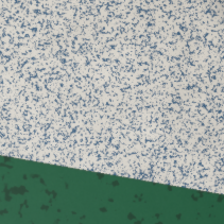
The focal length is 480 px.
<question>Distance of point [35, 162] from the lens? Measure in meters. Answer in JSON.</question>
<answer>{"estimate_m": 0.396}</answer>
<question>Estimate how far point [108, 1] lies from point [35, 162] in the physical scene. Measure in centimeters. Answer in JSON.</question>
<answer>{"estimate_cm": 14.1}</answer>
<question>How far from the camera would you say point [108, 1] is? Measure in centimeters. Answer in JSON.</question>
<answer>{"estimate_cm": 37.9}</answer>
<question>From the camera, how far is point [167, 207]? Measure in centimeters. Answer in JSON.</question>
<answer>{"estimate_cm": 38.7}</answer>
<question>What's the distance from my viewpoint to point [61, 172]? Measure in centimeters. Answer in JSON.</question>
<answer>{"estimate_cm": 39.4}</answer>
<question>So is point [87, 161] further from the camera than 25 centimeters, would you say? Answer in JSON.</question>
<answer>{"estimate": true}</answer>
